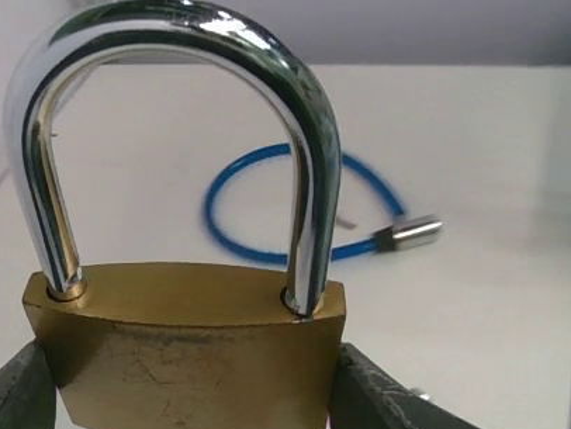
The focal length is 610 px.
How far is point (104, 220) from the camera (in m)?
0.732
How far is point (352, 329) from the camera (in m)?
0.539
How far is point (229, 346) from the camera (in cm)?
12.1
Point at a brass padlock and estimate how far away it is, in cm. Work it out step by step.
Pixel: (190, 345)
Edge pixels: (30, 227), (333, 219)
Size in the image = √((333 - 30)² + (227 - 219)²) = 303 px
True size ≈ 5.5 cm
Depth = focal length × true size / size in the image = 610 × 5.5 / 303 = 11.1 cm
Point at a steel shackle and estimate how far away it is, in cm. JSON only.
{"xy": [116, 28], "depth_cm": 8.5}
